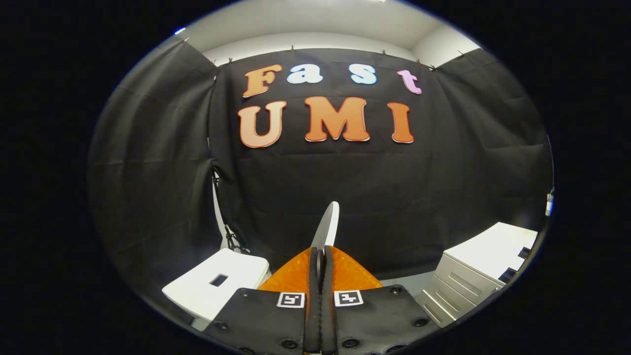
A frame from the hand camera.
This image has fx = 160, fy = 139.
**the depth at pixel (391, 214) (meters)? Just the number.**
0.995

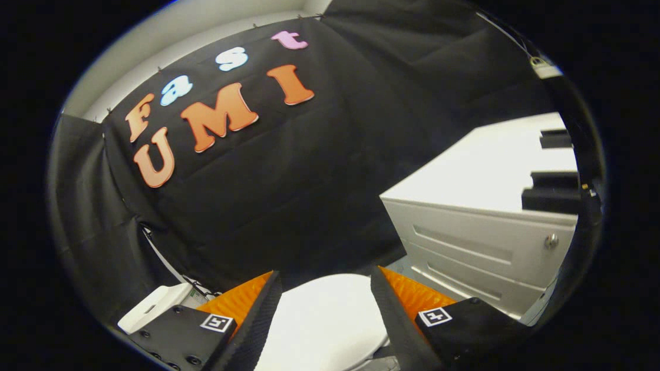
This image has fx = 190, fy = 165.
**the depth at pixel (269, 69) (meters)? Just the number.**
0.898

